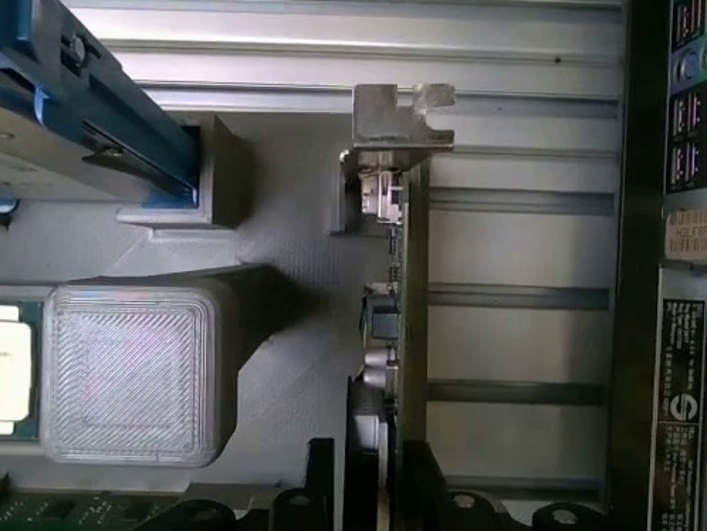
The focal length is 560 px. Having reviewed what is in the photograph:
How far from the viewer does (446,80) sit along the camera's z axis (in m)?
0.233

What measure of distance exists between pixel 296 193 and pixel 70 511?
15.1 cm

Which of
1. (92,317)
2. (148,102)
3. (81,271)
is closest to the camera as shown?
(92,317)

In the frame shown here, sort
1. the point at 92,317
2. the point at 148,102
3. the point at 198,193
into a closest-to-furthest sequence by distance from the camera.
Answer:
the point at 92,317 < the point at 148,102 < the point at 198,193

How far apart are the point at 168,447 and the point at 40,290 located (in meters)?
0.161

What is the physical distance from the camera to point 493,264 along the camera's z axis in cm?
23.5

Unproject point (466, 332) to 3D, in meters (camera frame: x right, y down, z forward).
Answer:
(0.047, 0.028, 0.235)

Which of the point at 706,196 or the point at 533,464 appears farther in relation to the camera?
the point at 533,464

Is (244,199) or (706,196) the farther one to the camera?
(244,199)

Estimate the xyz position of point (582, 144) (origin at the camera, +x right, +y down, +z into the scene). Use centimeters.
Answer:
(9.5, -5.1, 23.5)

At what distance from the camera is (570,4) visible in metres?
0.234

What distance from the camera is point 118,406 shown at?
0.275ft

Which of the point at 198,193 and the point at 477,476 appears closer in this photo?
the point at 198,193

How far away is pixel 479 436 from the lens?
9.28 inches

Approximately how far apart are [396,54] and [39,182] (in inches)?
5.77

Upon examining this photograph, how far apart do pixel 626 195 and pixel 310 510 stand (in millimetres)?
178

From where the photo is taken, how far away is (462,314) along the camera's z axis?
0.771 feet

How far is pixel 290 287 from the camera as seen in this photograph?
0.226 metres

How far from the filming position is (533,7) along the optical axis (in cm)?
23.3

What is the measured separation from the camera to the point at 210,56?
0.229 m

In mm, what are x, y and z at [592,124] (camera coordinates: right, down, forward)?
(100, -59, 235)

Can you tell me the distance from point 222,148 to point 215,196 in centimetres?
1.9

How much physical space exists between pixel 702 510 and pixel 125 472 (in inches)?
8.77
